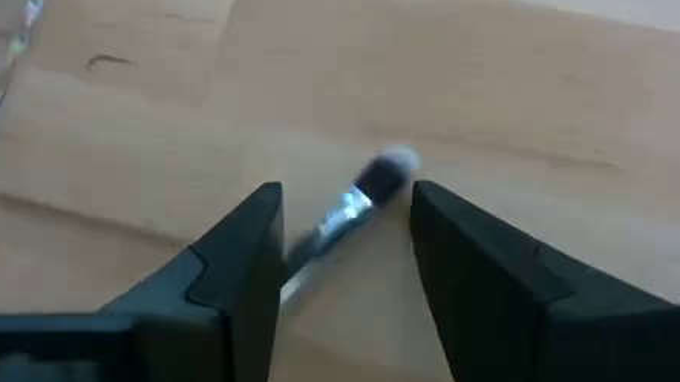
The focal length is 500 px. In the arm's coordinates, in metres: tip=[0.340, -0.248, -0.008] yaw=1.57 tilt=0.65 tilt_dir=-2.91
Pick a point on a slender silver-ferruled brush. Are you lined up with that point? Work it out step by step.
Slender silver-ferruled brush: at (385, 177)
Spot straight below the gripper: (357, 206)
Offset right in the picture ~ 0.006 m
Offset up in the picture ~ 0.006 m
Picture right, in the arm's axes = (cos(yaw), sin(yaw)) = (cos(1.57), sin(1.57)) = (0.001, 1.000)
Picture up, in the arm's axes = (-sin(yaw), cos(yaw)) = (-1.000, 0.001)
Move = offset right * picture right + offset up * picture up = 0.006 * (0.001, 1.000) + 0.006 * (-1.000, 0.001) = (-0.006, 0.006) m
Goal = tip + move = (0.340, -0.248) + (-0.006, 0.006) = (0.334, -0.242) m
Length of the move = sqrt((-0.006)**2 + 0.006**2) = 0.008 m
Lined up (within 0.02 m)? 0.008 < 0.02, so yes
